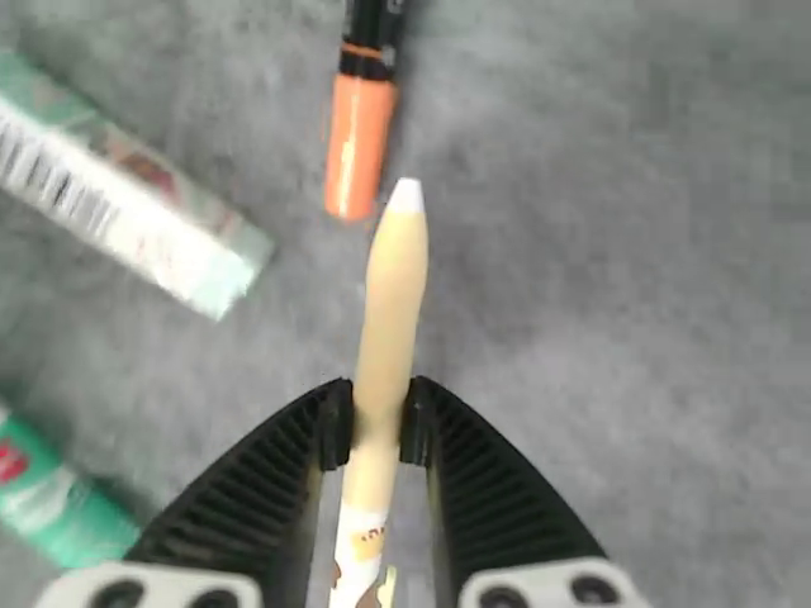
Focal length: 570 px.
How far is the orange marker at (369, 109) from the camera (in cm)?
10.1
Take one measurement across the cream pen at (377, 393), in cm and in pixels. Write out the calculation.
True size ≈ 1.1 cm
Edges: (354, 390), (404, 397)
Size in pixels = √((404 - 354)² + (397 - 390)²) = 50 px
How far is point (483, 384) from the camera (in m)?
0.140
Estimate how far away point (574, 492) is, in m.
0.156
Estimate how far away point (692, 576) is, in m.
0.172
